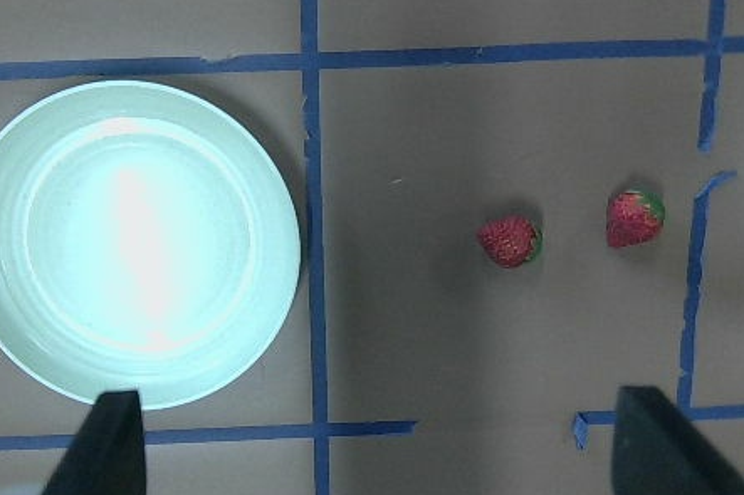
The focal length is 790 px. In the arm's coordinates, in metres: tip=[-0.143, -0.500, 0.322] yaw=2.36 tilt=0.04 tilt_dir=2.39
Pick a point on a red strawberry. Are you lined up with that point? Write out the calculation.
Red strawberry: pixel (511, 240)
Going straight down, the gripper lands at: (330, 173)
Error right in the image ~ 0.104 m
Error up in the image ~ -0.038 m
Image right, in the arm's axes = (cos(yaw), sin(yaw)) = (cos(2.36), sin(2.36)) = (-0.710, 0.704)
Image up, in the arm's axes = (-sin(yaw), cos(yaw)) = (-0.704, -0.710)
Move = error right * image right + error up * image up = 0.104 * (-0.710, 0.704) + (-0.038) * (-0.704, -0.710) = (-0.047, 0.100) m
Goal = tip + move = (-0.143, -0.500) + (-0.047, 0.100) = (-0.190, -0.400) m
Length of the move = sqrt((-0.047)**2 + 0.100**2) = 0.110 m
Lined up (within 0.02 m)? 0.110 >= 0.02, so no
